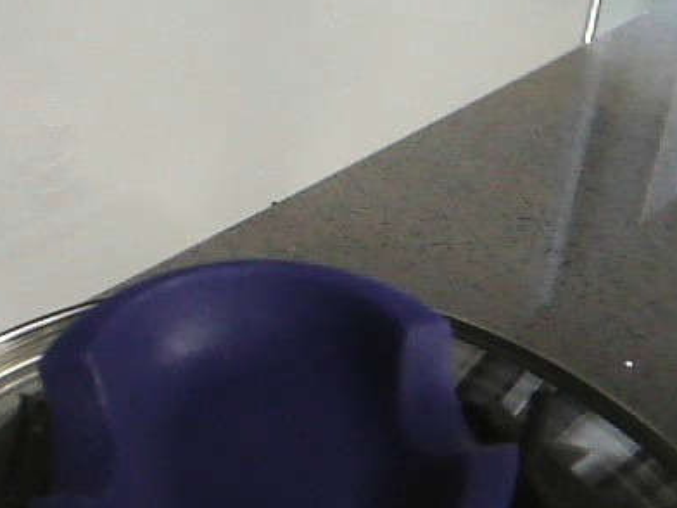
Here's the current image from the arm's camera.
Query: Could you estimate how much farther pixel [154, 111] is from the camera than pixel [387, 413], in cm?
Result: roughly 28.2 centimetres
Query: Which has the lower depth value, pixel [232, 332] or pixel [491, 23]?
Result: pixel [232, 332]
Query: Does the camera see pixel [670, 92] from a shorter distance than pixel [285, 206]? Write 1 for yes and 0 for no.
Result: 0
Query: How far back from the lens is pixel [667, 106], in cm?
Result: roughly 61.3 centimetres
